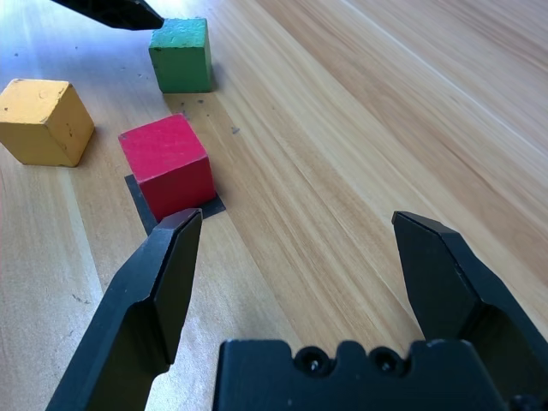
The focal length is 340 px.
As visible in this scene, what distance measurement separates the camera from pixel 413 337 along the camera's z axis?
172 millimetres

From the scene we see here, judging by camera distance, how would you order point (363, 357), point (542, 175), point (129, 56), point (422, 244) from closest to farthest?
point (363, 357) → point (422, 244) → point (542, 175) → point (129, 56)

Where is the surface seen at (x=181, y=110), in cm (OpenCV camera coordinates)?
(-6.8, -7.4, 26.3)

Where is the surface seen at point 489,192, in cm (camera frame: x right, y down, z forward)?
(14.9, -0.9, 22.5)

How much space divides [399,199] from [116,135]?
0.671 ft

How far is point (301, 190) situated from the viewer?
222 millimetres

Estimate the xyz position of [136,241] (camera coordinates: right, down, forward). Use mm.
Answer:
(-78, 21, 199)

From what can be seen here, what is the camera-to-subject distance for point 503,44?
32.6 centimetres

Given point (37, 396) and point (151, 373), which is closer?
point (151, 373)

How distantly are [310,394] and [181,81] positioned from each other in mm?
257

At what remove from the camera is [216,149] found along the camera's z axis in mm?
241

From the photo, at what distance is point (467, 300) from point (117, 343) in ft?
0.27

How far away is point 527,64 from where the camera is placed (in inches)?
12.15

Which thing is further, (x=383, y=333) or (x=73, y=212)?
(x=73, y=212)

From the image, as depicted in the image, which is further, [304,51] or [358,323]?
[304,51]

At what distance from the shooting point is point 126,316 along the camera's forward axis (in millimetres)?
74

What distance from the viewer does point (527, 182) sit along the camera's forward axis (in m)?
0.23

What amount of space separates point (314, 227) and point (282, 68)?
16.1 cm

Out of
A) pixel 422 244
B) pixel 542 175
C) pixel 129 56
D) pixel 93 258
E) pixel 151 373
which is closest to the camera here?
pixel 151 373

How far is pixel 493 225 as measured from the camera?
0.691ft

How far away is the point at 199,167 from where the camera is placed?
188 mm

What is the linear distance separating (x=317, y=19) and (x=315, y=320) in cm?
30.2

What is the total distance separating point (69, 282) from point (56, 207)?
5.5cm
